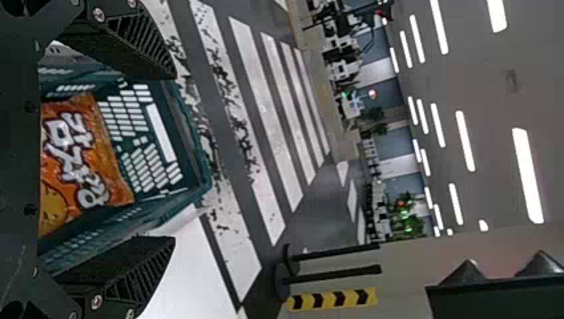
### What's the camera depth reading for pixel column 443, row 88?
20.6 feet, roughly.

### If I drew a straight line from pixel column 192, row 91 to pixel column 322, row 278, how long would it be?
My estimate is 5.9 feet.

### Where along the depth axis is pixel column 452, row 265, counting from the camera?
Roughly 7.7 feet.

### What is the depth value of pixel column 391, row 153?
44.4 feet.

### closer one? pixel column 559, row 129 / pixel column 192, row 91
Pixel column 192, row 91 is in front.

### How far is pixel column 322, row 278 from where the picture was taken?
The depth is 7.8 feet.

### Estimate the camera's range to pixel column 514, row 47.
That's 10.1 feet.

